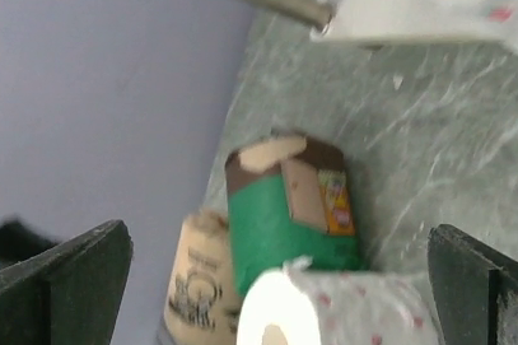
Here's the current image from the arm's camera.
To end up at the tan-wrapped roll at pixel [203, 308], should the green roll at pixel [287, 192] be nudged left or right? Left.
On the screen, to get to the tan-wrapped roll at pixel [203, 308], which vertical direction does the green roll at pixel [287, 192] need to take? Down.
